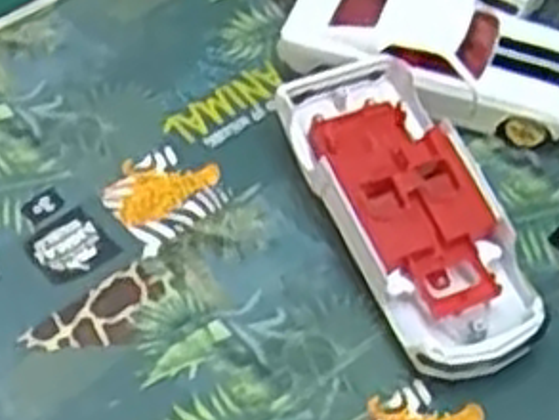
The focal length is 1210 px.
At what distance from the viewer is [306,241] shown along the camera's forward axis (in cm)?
46.0

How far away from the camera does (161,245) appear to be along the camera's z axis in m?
0.46

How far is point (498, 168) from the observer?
489 millimetres

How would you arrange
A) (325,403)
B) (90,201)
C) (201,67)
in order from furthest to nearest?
(201,67), (90,201), (325,403)

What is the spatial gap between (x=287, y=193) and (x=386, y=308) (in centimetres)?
7.0

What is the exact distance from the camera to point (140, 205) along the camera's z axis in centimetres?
46.9

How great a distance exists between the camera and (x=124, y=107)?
1.644 ft

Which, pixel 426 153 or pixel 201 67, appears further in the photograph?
pixel 201 67

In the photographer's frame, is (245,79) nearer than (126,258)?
No

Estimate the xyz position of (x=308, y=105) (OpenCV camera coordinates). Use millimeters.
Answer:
(11, -41, 472)

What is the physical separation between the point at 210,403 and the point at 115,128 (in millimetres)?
134

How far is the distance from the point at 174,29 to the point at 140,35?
0.01 m

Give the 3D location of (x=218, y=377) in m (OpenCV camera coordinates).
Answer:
(-0.021, 0.058, 0.423)

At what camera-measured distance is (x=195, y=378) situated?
1.383 feet

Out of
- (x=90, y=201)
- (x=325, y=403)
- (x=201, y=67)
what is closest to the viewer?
(x=325, y=403)

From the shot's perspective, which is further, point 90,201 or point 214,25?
point 214,25

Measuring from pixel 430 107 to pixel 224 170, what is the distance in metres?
0.09

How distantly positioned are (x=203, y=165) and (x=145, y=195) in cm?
2.8

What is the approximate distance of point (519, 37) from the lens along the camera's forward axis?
50.9cm

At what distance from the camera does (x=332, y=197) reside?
0.44 meters

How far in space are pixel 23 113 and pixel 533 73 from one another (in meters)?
0.21

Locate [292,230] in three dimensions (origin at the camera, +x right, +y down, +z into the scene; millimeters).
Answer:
(5, 8, 463)

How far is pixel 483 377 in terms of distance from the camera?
0.42 metres
